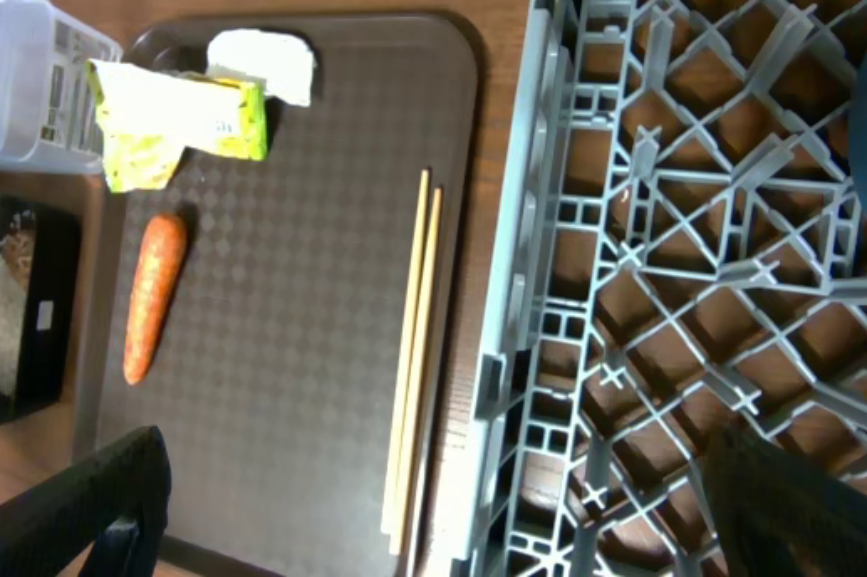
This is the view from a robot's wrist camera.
What lateral offset separates the brown serving tray near (267, 391) from the gripper's fingertips? (in m)
Answer: left 0.128
Looking down from my wrist, is the orange carrot near (163, 250) off to my left? (yes/no)
Answer: yes
Ignoring left-right and up-down, how far ahead of the fingers along the approach axis is the orange carrot near (163, 250)? (in m) Just the number.
Answer: 0.294
